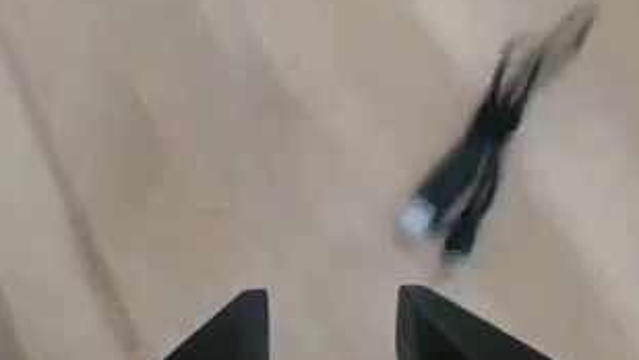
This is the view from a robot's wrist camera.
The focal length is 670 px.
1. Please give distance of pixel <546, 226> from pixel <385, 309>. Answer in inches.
3.2
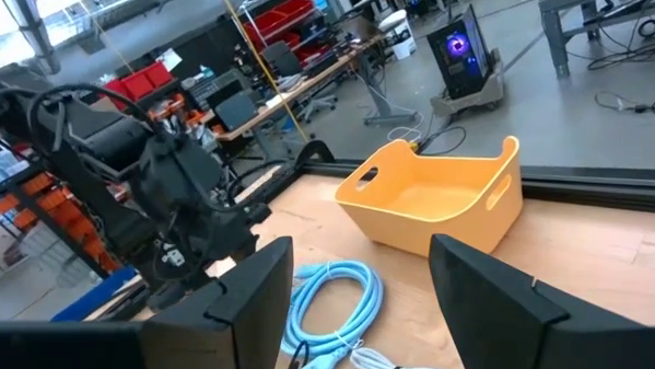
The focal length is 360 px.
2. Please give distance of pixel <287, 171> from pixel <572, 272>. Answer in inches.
24.2
